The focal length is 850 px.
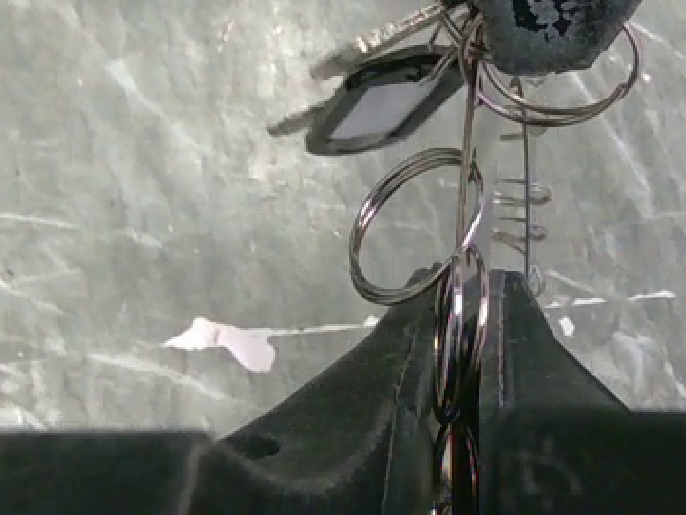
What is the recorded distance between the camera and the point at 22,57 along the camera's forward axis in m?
0.27

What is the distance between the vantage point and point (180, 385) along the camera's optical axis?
269 millimetres

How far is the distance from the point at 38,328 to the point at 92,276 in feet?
0.07

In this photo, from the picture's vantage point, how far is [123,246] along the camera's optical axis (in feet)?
0.88

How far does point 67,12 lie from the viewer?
272 mm

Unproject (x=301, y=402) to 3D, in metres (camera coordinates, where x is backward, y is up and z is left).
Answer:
(-0.092, -0.015, 0.004)

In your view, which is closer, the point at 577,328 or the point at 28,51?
the point at 28,51

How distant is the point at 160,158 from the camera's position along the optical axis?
276 millimetres

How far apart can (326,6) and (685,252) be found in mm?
190

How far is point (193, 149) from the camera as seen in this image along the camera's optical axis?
281 mm

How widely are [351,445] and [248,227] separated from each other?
0.21 meters

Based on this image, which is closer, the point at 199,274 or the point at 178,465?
the point at 178,465

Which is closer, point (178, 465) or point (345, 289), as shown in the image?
point (178, 465)

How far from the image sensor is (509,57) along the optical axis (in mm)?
99

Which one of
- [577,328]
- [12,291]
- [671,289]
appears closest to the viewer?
[12,291]

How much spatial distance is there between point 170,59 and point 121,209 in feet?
0.17

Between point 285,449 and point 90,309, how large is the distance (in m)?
0.20

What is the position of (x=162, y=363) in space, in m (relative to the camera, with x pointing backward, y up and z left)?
(-0.267, -0.031, 0.051)

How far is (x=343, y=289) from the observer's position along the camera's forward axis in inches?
11.57

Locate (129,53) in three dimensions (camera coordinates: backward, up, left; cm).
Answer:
(-27.8, 6.4, 6.6)

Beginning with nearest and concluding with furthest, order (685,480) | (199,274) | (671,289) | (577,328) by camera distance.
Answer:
(685,480) < (199,274) < (577,328) < (671,289)

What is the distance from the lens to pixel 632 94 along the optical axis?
36.4 cm

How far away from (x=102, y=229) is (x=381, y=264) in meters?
0.09
